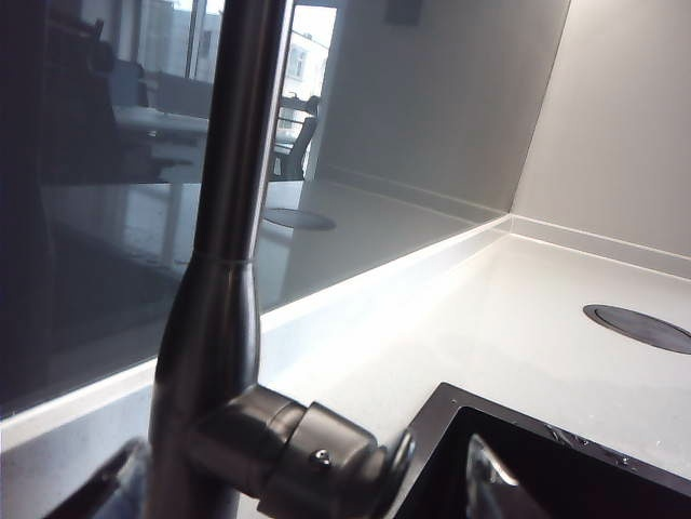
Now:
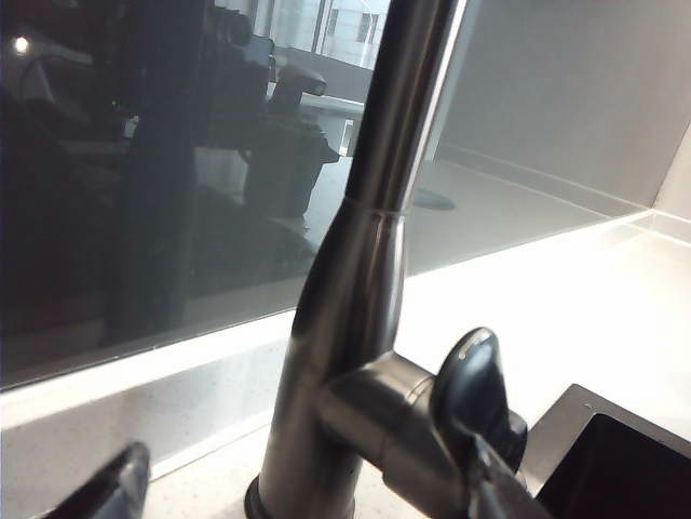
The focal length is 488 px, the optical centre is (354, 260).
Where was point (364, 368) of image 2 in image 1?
[229, 404]
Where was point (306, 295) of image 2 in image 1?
[165, 346]
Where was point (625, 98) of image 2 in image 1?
[472, 120]
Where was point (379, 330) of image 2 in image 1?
[240, 366]
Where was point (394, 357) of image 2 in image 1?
[257, 389]
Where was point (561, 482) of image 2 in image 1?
[434, 475]
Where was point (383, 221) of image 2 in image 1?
[233, 269]
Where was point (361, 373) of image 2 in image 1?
[226, 409]
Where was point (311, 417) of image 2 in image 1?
[182, 459]
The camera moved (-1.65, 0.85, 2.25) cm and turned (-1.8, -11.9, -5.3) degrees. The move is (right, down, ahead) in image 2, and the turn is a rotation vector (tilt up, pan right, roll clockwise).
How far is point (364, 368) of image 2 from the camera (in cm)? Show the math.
Same point in image 1: (229, 404)
Lens distortion: small
Corrected for the turn = (229, 404) rotated by (1.8, 11.9, 5.3) degrees = (322, 376)
Parallax in x = 322 − 364 = -42 px
Pixels from centre = 322 − 354 = -32 px
Depth = (focal length × move right − pixels from centre × move ahead) ÷ parallax = (488 × (-1.65) − (-32) × 2.25) ÷ (-42) = (-805.2 − (-72)) ÷ (-42) = -733.2 ÷ (-42) = 17.5 cm
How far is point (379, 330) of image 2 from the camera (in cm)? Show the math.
Same point in image 1: (240, 366)
Lens distortion: small
Corrected for the turn = (240, 366) rotated by (1.8, 11.9, 5.3) degrees = (335, 341)
Parallax in x = 335 − 379 = -44 px
Pixels from centre = 335 − 354 = -19 px
Depth = (focal length × move right − pixels from centre × move ahead) ÷ parallax = (488 × (-1.65) − (-19) × 2.25) ÷ (-44) = (-805.2 − (-42.75)) ÷ (-44) = -762.45 ÷ (-44) = 17.3 cm
